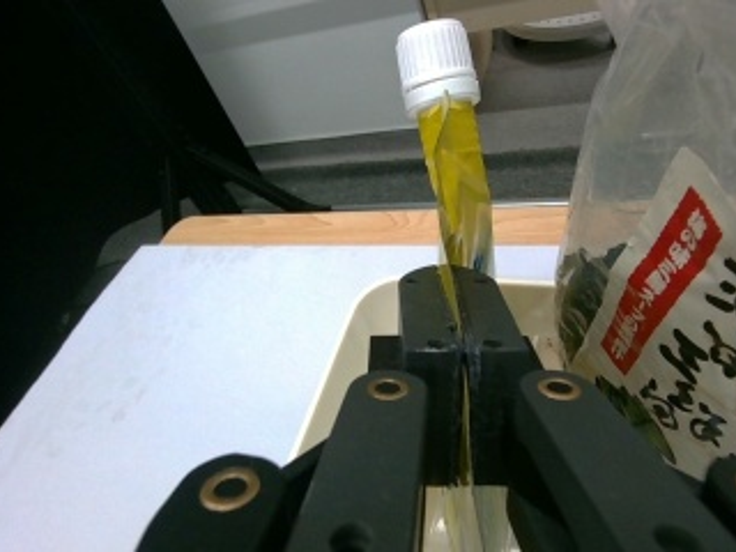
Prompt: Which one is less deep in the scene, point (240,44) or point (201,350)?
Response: Point (201,350) is in front.

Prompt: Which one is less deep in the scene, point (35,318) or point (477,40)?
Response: Point (35,318) is in front.

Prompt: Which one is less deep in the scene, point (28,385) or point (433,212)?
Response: Point (433,212) is in front.

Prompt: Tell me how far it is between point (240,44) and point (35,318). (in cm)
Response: Straight line: 92 cm.

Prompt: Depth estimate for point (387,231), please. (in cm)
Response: Point (387,231) sits about 45 cm away.

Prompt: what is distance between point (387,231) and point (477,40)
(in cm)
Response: Around 139 cm, point to point.

